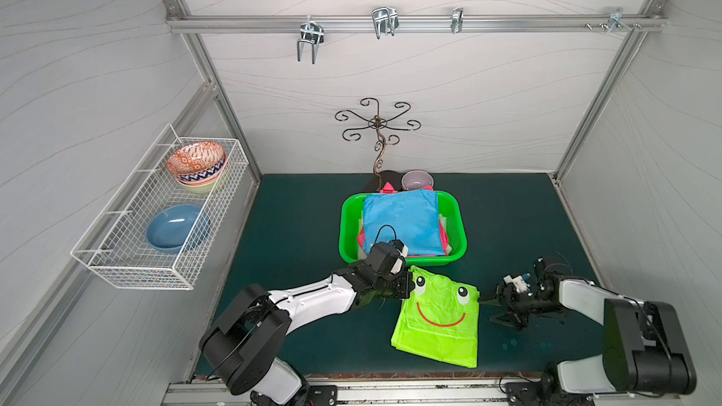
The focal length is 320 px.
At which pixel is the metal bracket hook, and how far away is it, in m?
(614, 19), 0.778 m
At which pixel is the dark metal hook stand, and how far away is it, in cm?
(352, 134), 87.3 cm
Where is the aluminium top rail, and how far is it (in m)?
(612, 21), 0.784 m
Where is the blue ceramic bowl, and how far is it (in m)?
(175, 228), 0.677 m
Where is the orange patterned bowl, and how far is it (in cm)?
(194, 163), 74.6 cm
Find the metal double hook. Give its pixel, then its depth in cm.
(312, 32), 79.5 cm
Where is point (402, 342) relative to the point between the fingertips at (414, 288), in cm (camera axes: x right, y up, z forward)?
-3.2, -12.4, -6.0
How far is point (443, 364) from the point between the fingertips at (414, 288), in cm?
20.2
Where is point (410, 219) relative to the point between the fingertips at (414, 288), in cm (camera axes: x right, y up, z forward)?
-0.4, 18.4, 12.5
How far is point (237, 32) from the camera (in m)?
0.879
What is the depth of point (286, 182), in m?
1.223
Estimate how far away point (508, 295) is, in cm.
80.2
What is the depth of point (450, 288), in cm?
90.6
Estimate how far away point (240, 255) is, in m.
1.022
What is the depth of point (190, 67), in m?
0.887
